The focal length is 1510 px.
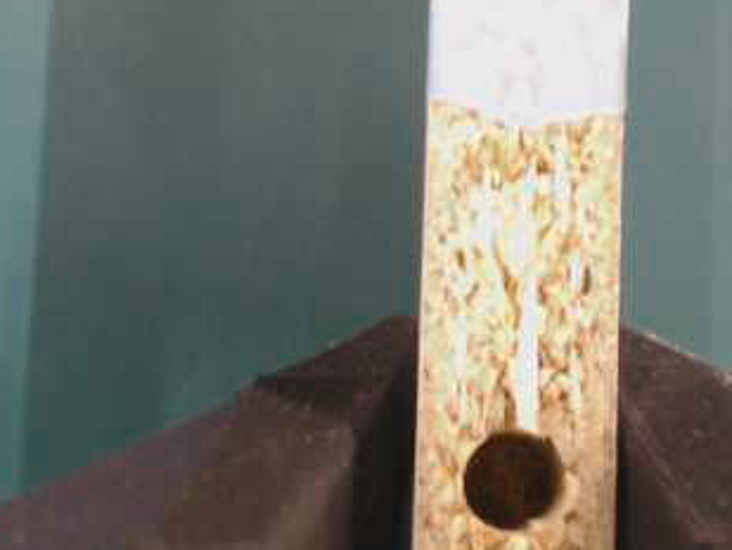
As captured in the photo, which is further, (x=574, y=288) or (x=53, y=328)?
(x=53, y=328)

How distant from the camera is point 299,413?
0.395ft

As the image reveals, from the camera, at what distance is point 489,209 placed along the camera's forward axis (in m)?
0.141

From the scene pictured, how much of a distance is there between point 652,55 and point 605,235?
0.057m

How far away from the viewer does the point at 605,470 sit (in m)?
0.137

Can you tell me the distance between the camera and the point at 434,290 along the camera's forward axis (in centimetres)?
14.1

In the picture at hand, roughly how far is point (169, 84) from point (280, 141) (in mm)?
14

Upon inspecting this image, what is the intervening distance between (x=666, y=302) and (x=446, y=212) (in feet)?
0.133

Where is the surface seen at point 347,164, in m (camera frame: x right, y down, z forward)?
(-0.002, -0.013, 0.173)

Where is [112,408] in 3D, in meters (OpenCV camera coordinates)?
(-0.028, 0.015, 0.171)

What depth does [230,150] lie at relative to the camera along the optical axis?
0.173 m

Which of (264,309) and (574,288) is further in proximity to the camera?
(264,309)

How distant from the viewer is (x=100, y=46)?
6.88 inches

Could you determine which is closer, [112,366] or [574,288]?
[574,288]

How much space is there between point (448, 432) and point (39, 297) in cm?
5.7

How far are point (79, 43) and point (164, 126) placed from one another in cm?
1.4

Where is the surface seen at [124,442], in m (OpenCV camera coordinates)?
(-0.027, 0.019, 0.170)

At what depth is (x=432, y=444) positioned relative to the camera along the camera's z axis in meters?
0.139

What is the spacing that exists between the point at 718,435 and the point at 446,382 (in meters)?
0.031

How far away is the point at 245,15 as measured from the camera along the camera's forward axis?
17.5 cm

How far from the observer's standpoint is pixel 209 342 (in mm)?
171
